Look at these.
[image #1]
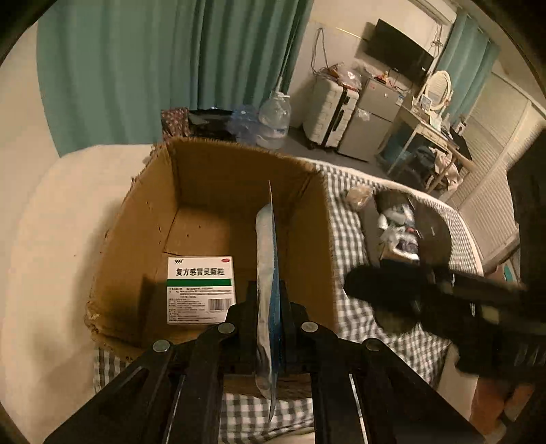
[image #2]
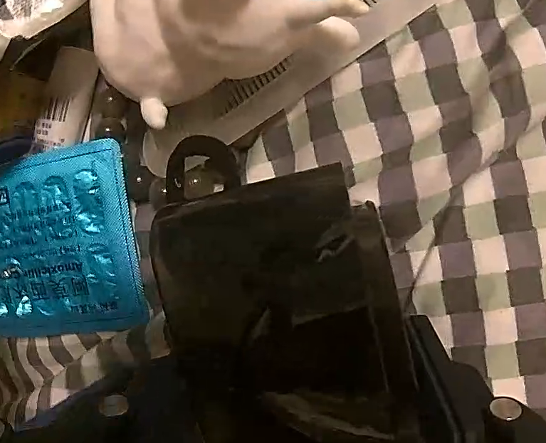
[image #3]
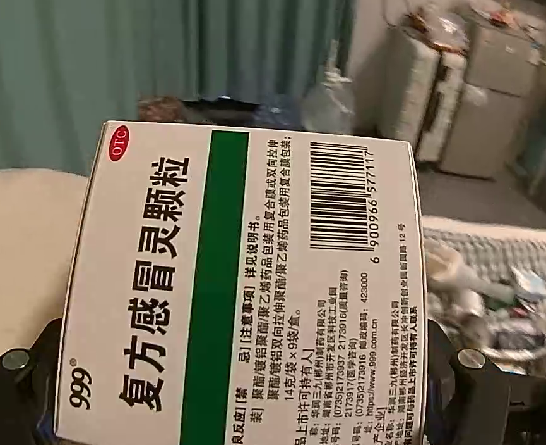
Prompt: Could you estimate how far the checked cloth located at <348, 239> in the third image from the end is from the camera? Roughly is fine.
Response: 0.40 m.

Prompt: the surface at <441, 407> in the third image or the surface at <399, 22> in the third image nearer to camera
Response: The surface at <441, 407> in the third image.

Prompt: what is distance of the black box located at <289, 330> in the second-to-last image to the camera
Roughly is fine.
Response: 0.09 m.

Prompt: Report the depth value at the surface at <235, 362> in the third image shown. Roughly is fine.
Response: 0.08 m.

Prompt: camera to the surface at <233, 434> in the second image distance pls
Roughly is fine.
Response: 0.09 m.

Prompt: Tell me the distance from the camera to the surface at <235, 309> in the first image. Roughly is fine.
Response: 0.10 m.

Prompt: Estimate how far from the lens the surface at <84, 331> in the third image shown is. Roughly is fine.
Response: 0.08 m.

